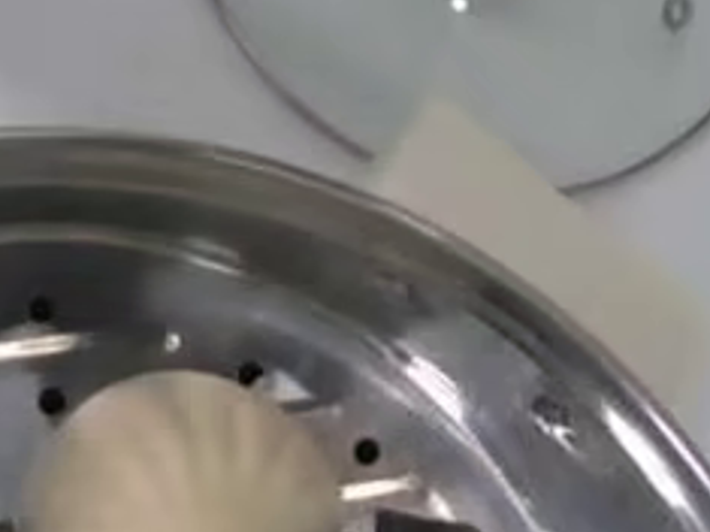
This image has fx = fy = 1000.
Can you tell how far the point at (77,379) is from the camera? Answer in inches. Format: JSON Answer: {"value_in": 9.7}
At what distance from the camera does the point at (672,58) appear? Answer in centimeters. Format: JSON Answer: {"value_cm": 47.3}
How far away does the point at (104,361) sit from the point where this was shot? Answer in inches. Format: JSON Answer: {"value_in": 9.8}
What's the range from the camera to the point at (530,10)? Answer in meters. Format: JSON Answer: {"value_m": 0.454}
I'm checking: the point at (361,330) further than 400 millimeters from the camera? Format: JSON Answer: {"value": false}
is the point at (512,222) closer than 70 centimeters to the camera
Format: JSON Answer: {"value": true}
